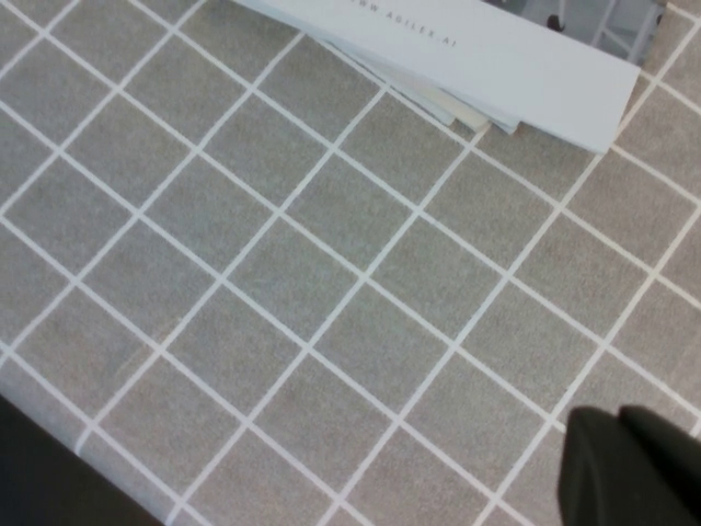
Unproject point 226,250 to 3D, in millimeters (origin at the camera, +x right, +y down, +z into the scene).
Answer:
(-53, -12, 291)

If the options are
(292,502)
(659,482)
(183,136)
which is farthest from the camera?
(183,136)

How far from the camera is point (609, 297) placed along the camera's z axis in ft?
0.943

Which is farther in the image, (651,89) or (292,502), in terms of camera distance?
(651,89)

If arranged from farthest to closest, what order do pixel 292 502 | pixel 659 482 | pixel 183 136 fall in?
1. pixel 183 136
2. pixel 292 502
3. pixel 659 482

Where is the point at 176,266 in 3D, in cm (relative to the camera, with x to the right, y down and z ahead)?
(-7.4, -0.4, 28.9)

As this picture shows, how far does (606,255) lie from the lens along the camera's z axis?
0.292 m

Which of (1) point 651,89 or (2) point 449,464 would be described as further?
(1) point 651,89

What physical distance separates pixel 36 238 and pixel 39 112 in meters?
0.060

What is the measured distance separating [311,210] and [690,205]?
168 mm

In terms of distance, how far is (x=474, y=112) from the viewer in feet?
0.994

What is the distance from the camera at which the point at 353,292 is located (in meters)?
0.287

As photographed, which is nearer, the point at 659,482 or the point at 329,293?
the point at 659,482

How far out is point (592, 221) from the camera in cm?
29.5

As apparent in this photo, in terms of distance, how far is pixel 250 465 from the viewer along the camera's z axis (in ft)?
0.882

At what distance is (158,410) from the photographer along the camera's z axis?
274mm

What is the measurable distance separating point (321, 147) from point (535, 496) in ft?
0.572

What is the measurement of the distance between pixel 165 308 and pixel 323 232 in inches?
2.96

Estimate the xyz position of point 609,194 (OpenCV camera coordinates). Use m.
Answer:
(0.117, -0.037, 0.298)

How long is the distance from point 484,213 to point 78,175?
18.2cm

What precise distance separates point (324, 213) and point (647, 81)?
0.163 metres

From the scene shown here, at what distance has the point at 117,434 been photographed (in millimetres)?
271

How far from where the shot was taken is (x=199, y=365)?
278 millimetres
